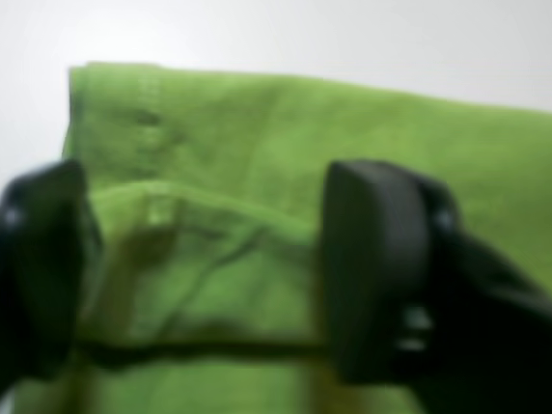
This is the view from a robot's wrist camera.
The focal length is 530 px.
Is it pixel (367, 408) or pixel (507, 37) that's closer to the camera? Reply in plain English.
Answer:
Measured from the camera, the closer of pixel (367, 408) and pixel (507, 37) is pixel (367, 408).
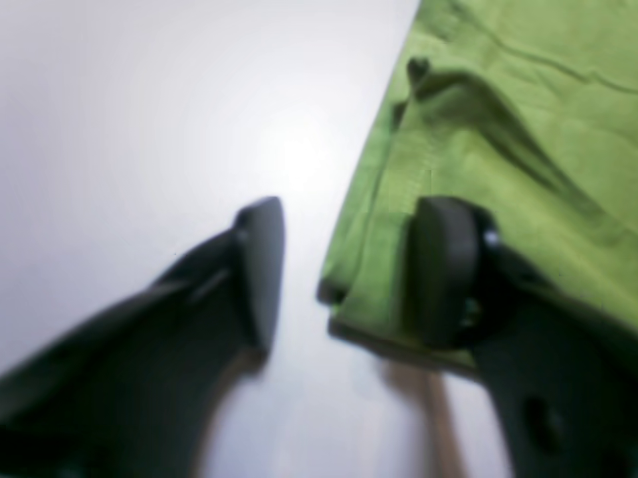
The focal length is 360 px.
Is it pixel (228, 432) or pixel (266, 153) that's closer to the camera? Reply in plain English.
Answer:
Measured from the camera, the closer of pixel (228, 432) and pixel (266, 153) is pixel (228, 432).
